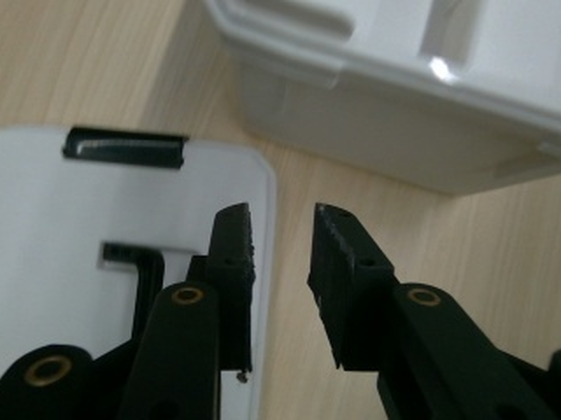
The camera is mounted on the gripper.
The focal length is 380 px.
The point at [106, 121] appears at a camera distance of 10 in.
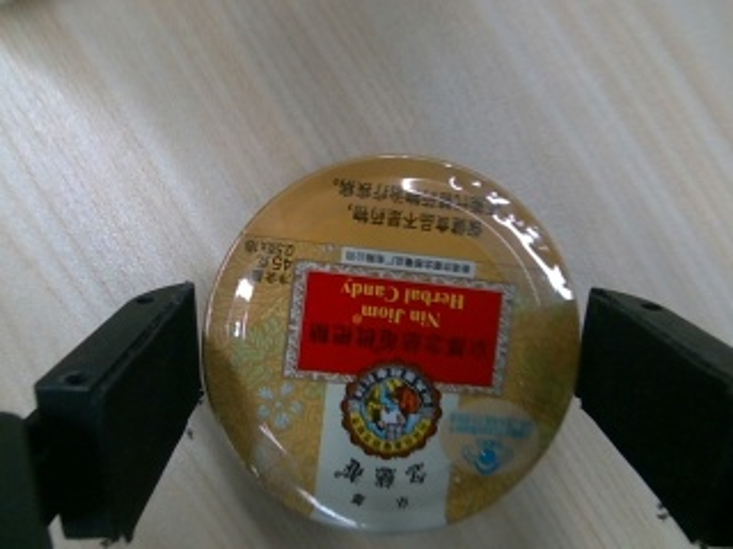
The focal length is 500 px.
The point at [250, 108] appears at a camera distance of 4 in.
